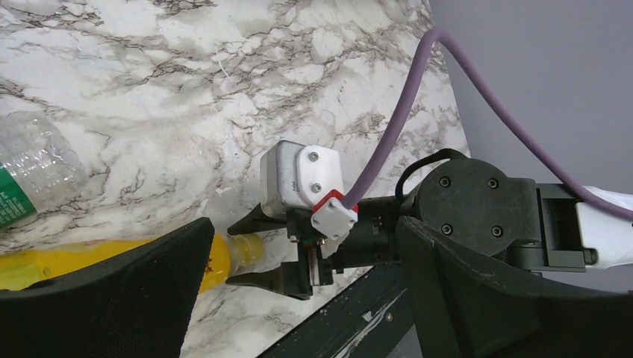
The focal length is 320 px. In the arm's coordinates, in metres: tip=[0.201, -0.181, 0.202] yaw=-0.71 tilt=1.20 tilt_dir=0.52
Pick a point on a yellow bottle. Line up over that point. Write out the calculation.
Yellow bottle: pixel (29, 266)
Spot straight below the gripper: (170, 235)
Gap right in the image ≈ -0.094 m
Gap up in the image ≈ -0.023 m
Image right, in the arm's axes = (cos(yaw), sin(yaw)) = (cos(-0.71), sin(-0.71)) = (0.758, -0.652)
Image up, in the arm's axes = (-sin(yaw), cos(yaw)) = (0.652, 0.758)
Move = gap right × image right + gap up × image up = -0.094 × (0.758, -0.652) + (-0.023) × (0.652, 0.758) = (-0.086, 0.044) m
Goal = tip + move = (0.201, -0.181) + (-0.086, 0.044) = (0.115, -0.137) m
Distance to move = √((-0.086)² + 0.044²) = 0.097 m
Lined up already (within 0.02 m)? 0.097 ≥ 0.02, so no
